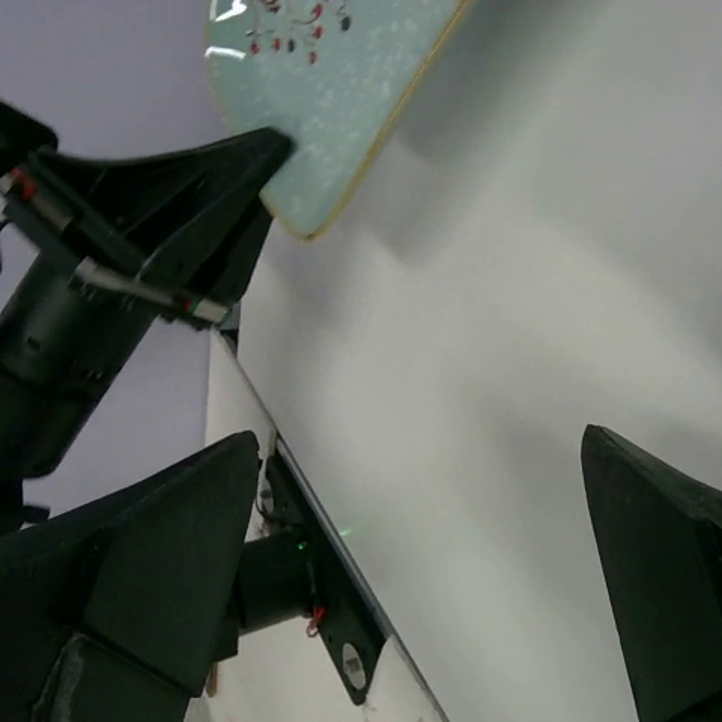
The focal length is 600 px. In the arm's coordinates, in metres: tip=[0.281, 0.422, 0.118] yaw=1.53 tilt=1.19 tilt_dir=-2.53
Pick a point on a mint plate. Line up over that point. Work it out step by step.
Mint plate: pixel (334, 77)
Spot straight below the gripper: (644, 414)
Error right in the image ≈ -0.091 m
Error up in the image ≈ 0.128 m
Image right, in the arm's axes = (cos(yaw), sin(yaw)) = (cos(1.53), sin(1.53)) = (0.041, 0.999)
Image up, in the arm's axes = (-sin(yaw), cos(yaw)) = (-0.999, 0.041)
Move = error right · image right + error up · image up = -0.091 · (0.041, 0.999) + 0.128 · (-0.999, 0.041) = (-0.132, -0.086) m
New position = tip + move = (0.281, 0.422) + (-0.132, -0.086) = (0.149, 0.336) m
Distance to move = √((-0.132)² + (-0.086)²) = 0.158 m
Lined up already (within 0.02 m)? 0.158 ≥ 0.02, so no
